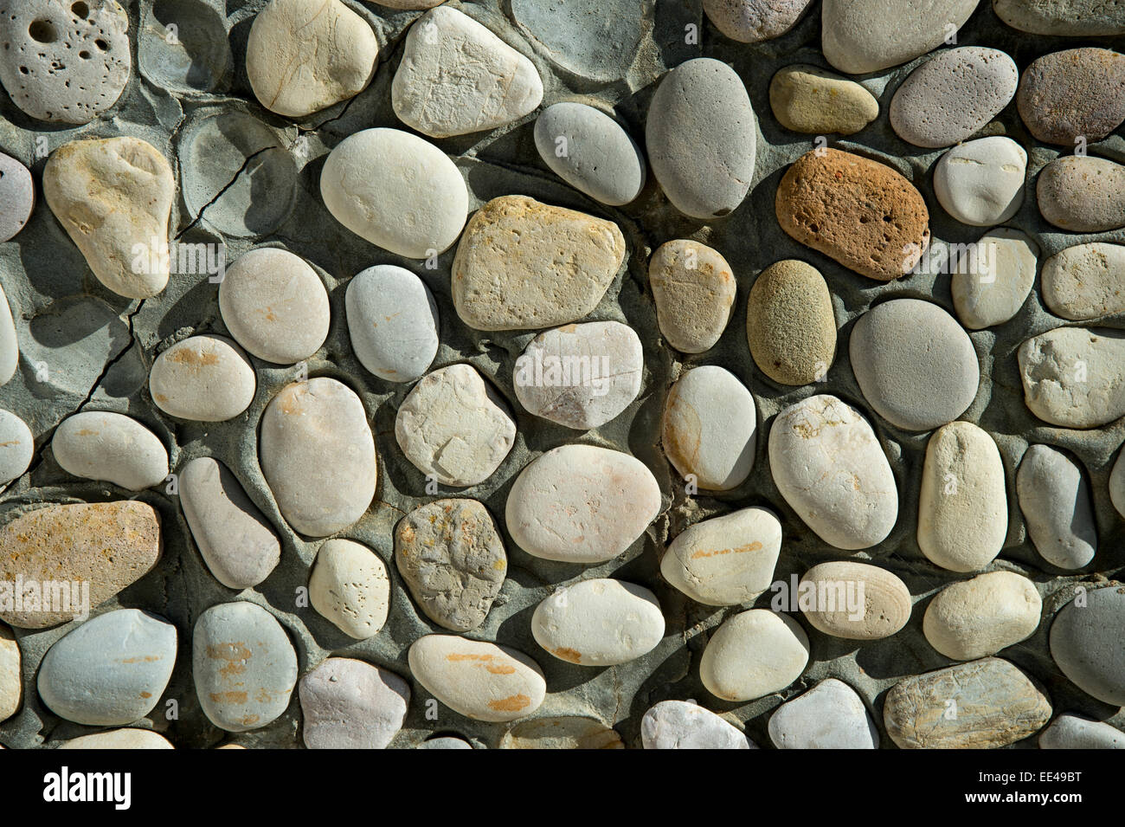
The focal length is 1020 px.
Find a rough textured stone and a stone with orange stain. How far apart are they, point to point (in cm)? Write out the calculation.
Rough textured stone: pixel (533, 266), depth ≈ 40.1 cm
Stone with orange stain: pixel (477, 676), depth ≈ 41.4 cm
Gap in the image plane ≈ 16.7 cm
Depth gap = 41.4 − 40.1 = 1.3 cm
Total distance = √(gap in the image plane² + depth gap²) = √(16.7² + 1.3²) = 16.8 cm
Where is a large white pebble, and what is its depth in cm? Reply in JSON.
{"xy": [833, 472], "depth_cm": 40.6}
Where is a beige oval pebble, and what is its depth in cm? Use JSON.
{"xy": [581, 504], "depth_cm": 41.1}
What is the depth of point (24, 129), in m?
0.393
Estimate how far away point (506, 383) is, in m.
0.413
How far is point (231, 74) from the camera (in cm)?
40.0
